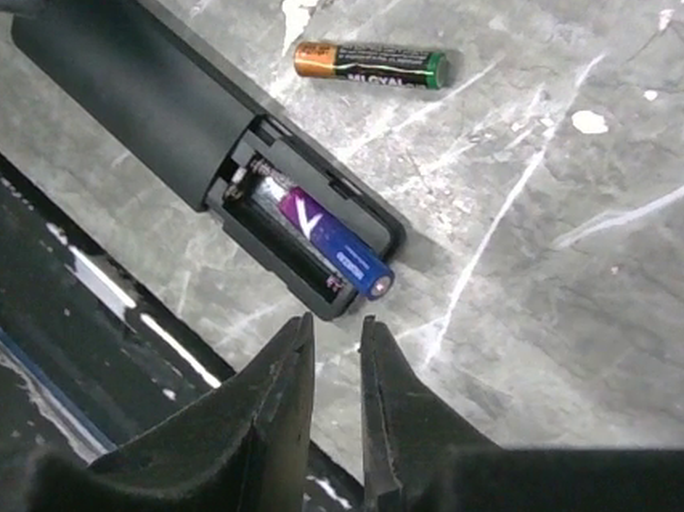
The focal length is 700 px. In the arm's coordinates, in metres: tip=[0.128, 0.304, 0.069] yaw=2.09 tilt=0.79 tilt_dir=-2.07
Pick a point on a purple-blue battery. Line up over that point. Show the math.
Purple-blue battery: at (342, 247)
Spot straight below the gripper: (440, 271)
Gap right in the picture ≈ -0.021 m
Gap up in the picture ≈ 0.008 m
Picture right, in the arm's axes = (cos(yaw), sin(yaw)) = (cos(2.09), sin(2.09)) = (-0.496, 0.868)
Picture up, in the arm's axes = (-sin(yaw), cos(yaw)) = (-0.868, -0.496)
Move = gap right · picture right + gap up · picture up = -0.021 · (-0.496, 0.868) + 0.008 · (-0.868, -0.496) = (0.003, -0.022) m
New position = tip + move = (0.128, 0.304) + (0.003, -0.022) = (0.131, 0.282) m
Length of the move = √(0.003² + (-0.022)²) = 0.022 m
Lined up before the move (within 0.02 m)? 0.022 ≥ 0.02, so no
